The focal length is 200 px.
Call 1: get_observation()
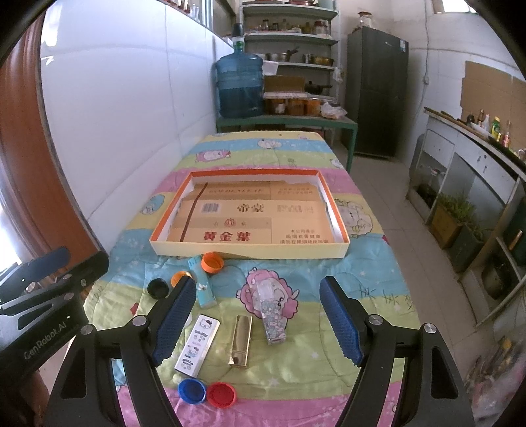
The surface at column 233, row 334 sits 8.2 inches from the camera.
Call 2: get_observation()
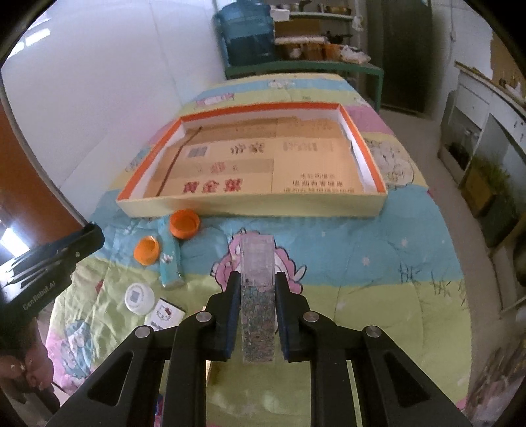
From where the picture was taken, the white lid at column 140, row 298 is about 6.0 inches away.
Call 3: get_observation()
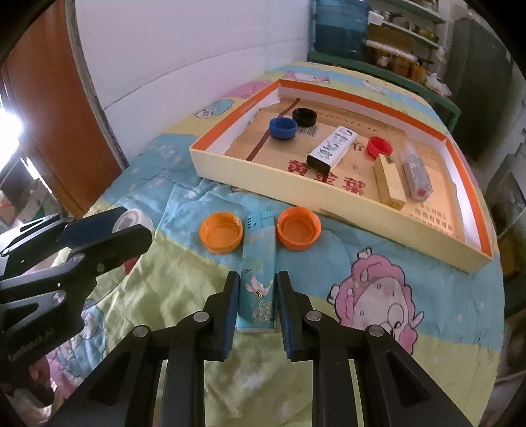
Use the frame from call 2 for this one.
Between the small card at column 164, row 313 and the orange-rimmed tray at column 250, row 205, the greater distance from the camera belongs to the orange-rimmed tray.
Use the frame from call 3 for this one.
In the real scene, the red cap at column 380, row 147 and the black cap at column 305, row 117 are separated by 3.8 inches, point to point.
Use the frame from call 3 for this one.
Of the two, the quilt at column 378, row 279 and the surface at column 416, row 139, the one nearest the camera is the quilt at column 378, row 279.
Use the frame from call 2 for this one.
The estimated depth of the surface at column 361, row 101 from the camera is 14.7 inches.
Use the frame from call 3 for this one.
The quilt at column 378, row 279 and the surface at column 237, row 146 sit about 7.2 inches from each other.
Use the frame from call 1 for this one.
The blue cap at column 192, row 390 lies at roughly 6.0 inches from the camera.
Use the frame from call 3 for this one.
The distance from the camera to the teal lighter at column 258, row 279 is 4.6 inches.
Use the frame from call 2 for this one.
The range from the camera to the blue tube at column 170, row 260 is 6.8 inches.
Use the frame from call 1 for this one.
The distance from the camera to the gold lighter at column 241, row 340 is 8.0 inches.
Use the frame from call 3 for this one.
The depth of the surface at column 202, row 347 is 2.6 inches.
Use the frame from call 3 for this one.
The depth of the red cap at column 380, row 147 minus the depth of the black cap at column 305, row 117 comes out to -1.2 inches.
